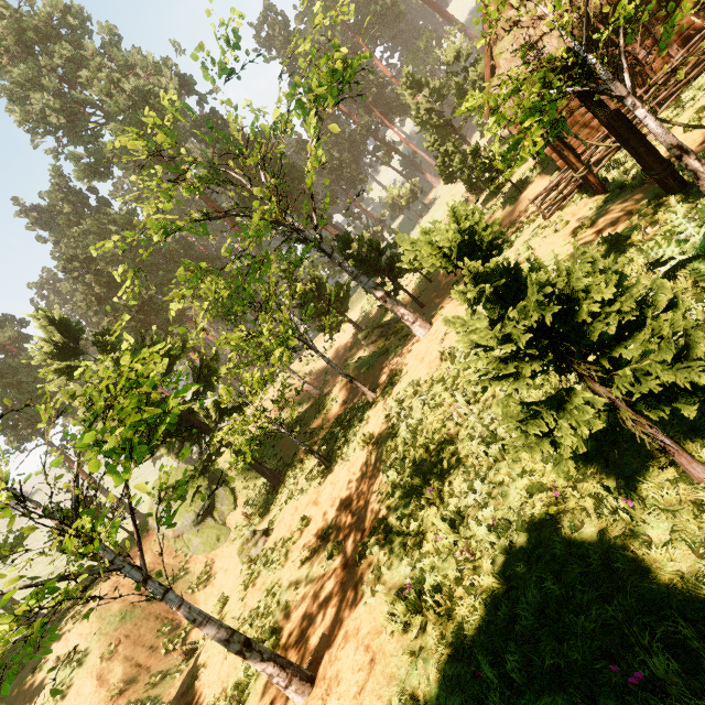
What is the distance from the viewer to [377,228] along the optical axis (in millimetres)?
47969

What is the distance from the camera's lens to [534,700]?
309cm

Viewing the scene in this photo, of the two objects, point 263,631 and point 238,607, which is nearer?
point 263,631

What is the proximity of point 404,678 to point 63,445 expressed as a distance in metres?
44.3

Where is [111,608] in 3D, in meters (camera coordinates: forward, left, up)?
(15.27, 10.42, -11.09)

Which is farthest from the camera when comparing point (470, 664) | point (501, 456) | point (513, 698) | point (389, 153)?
point (389, 153)

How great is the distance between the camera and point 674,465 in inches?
144

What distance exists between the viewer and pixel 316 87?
1232 centimetres

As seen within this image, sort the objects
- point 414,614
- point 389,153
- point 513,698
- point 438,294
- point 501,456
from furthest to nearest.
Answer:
point 389,153
point 438,294
point 501,456
point 414,614
point 513,698

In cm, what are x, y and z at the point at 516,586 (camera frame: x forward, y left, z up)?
(407, -189, -270)

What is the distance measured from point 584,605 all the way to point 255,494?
64.8 feet

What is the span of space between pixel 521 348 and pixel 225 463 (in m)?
24.5

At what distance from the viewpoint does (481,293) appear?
9.47 feet

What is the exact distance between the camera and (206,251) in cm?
6209

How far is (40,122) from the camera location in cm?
3506

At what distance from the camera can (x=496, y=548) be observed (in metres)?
4.57

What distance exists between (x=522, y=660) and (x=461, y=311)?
11.4 metres

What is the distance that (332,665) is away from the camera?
573 centimetres

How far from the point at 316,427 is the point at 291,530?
828 cm

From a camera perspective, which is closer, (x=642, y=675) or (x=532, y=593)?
(x=642, y=675)

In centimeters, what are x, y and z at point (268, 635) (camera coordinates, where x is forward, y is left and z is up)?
(806, 193, -646)

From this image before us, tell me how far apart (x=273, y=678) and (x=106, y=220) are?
5168cm

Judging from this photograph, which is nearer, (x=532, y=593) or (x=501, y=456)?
(x=532, y=593)
